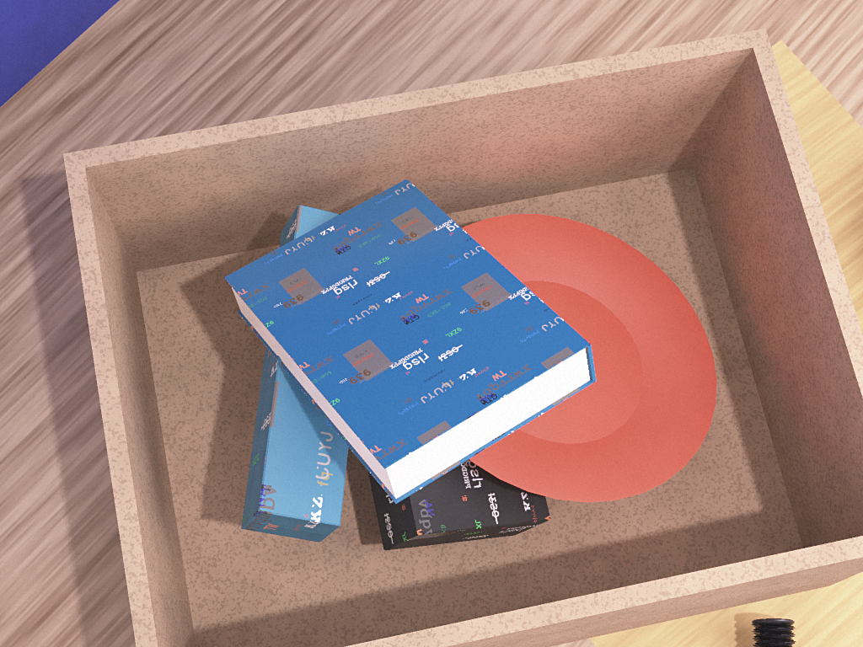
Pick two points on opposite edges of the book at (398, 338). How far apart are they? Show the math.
Actual size ≈ 12.5 cm
Endpoints: (316, 406), (495, 259)
Apparent size = √((495 − 316)² + (406 − 259)²) = 232 px
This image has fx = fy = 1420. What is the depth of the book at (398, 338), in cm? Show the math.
Depth = focal length × actual size ÷ apparent size = 1420 × 12.5 ÷ 232 = 76.5 cm
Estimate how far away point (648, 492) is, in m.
0.897
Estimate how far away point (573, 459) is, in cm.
83.3
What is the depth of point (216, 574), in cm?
87.3
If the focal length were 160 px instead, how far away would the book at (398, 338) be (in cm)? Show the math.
Depth = focal length × actual size ÷ apparent size = 160 × 12.5 ÷ 232 = 8.6 cm
